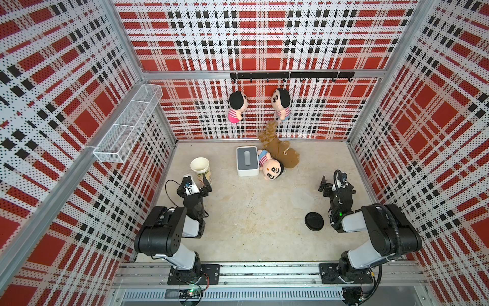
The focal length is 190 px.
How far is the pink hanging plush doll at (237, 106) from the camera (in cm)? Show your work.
True size ≈ 16.7 cm
Edges: (237, 90), (237, 123)
Size in the image = 123 - 90 = 33 px
Distance = focal length · true size / size in the image = 190 · 16.7 / 33 = 96.2 cm
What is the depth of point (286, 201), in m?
0.967
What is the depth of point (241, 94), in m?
0.952
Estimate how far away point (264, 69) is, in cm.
92.0
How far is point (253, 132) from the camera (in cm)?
126.9
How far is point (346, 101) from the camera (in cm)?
107.0
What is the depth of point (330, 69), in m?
0.923
